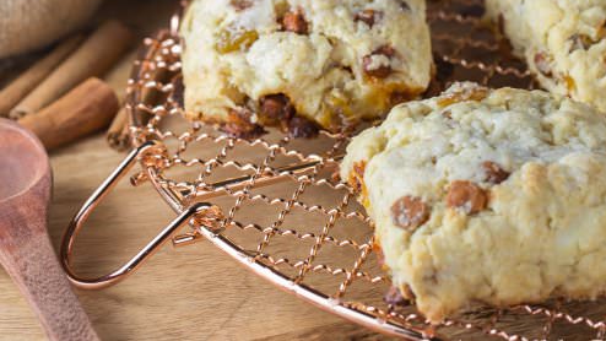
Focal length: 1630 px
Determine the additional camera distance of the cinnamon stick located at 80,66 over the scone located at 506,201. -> 108 millimeters
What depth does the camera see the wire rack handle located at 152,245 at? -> 382 millimeters
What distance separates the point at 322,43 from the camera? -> 416 millimeters
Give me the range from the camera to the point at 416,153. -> 382 millimeters
